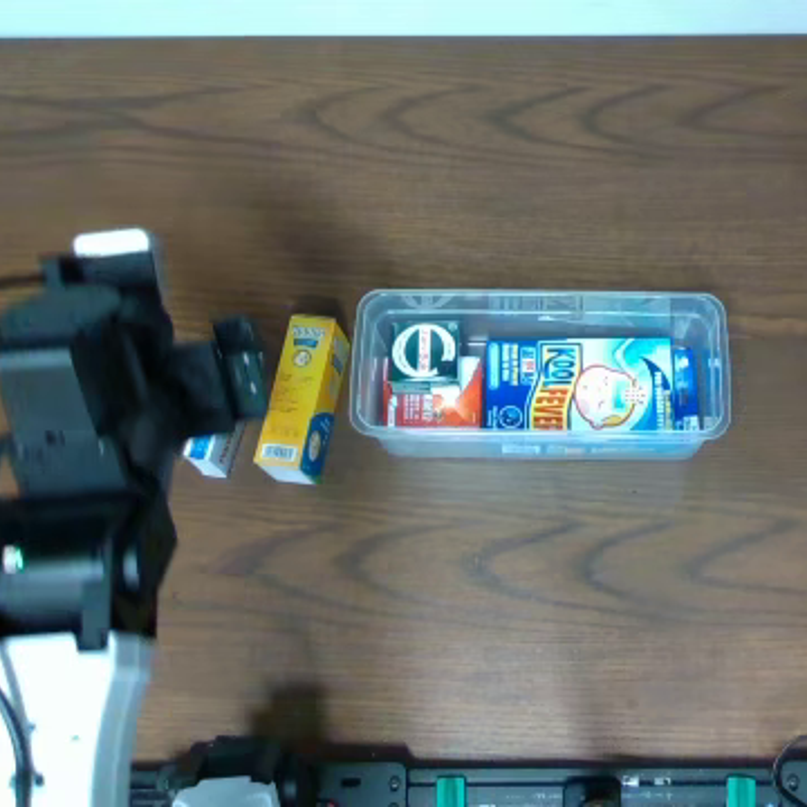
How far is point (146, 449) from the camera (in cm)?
52.3
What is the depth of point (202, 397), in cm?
61.0
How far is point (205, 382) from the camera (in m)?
0.605
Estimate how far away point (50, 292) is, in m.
0.499
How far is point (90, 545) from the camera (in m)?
0.446
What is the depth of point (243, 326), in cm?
62.0
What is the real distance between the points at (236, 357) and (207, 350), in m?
0.029
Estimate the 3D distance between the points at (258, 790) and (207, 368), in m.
0.281
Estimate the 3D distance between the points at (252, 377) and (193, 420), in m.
0.043
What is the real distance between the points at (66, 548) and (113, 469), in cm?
4.8
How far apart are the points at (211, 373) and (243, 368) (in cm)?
2.7
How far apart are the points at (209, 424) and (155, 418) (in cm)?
7.0
